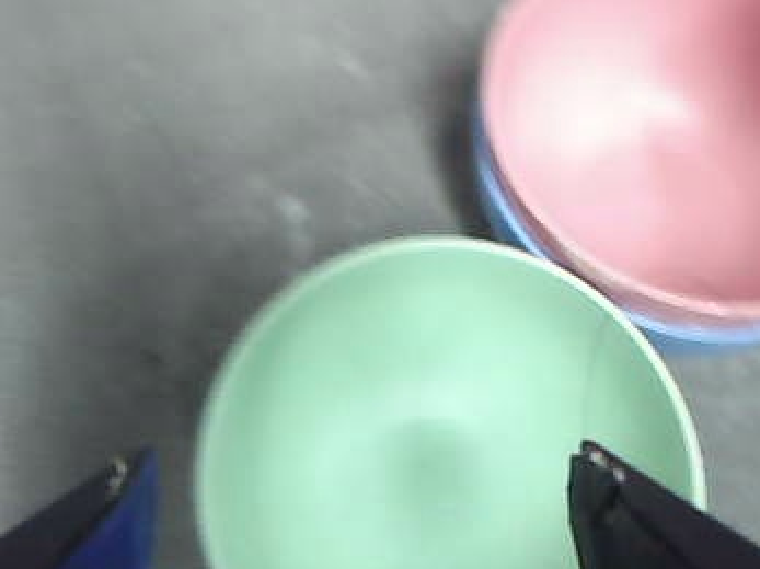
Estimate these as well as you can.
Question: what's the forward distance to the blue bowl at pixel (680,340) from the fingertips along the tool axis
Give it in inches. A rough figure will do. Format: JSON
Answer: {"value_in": 7}

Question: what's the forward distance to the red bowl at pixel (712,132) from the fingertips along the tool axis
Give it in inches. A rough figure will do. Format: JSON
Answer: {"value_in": 12}

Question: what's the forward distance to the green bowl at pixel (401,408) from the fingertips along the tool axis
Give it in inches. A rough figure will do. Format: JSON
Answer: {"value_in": 8}

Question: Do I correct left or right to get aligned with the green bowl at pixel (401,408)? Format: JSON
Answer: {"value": "right"}

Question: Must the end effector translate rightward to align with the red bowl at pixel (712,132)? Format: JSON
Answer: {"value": true}

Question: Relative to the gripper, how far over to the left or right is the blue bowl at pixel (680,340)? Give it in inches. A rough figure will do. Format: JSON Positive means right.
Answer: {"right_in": 4}

